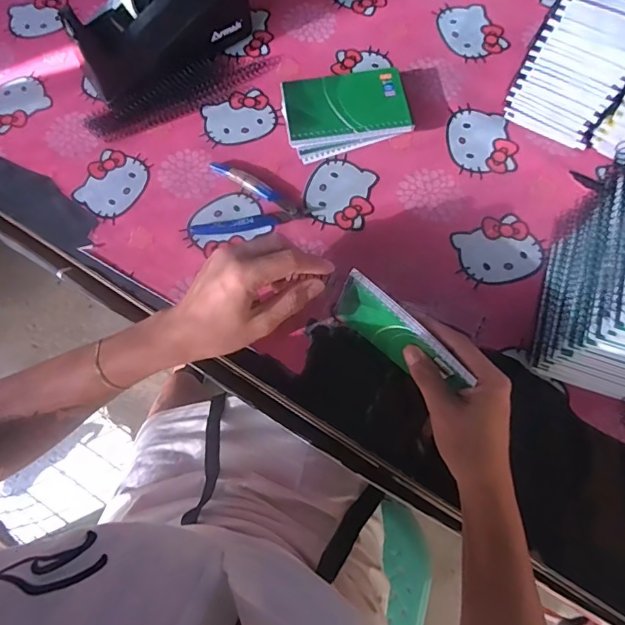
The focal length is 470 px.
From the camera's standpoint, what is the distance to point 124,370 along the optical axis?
0.365 m

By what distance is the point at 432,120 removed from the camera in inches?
21.05

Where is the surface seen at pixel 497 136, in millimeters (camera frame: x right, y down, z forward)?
(204, -195, 527)

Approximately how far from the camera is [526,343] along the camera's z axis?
1.504 feet

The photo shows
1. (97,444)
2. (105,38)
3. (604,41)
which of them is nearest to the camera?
(604,41)

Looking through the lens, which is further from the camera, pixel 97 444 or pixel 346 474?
pixel 97 444

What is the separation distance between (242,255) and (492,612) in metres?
0.325

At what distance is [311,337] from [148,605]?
0.266 meters

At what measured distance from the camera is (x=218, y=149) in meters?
0.523

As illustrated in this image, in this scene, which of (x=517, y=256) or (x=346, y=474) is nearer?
(x=517, y=256)

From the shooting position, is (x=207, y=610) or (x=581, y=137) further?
(x=581, y=137)

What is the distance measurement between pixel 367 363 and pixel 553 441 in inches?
6.90

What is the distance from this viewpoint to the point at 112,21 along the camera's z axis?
1.611 feet

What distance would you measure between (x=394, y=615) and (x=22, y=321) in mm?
1211

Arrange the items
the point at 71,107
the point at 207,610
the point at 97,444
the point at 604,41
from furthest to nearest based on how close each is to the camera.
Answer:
the point at 97,444
the point at 71,107
the point at 604,41
the point at 207,610

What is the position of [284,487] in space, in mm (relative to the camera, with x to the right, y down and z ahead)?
(-35, 210, 573)

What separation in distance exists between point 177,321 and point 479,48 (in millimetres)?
492

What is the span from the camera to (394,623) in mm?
638

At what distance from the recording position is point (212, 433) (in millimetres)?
638

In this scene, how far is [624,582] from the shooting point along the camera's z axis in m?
0.405

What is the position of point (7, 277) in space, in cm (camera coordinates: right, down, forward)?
(-88.5, -10.2, 130.6)

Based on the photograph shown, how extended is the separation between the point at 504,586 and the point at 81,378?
356 mm

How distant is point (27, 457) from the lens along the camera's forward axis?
37.6 cm
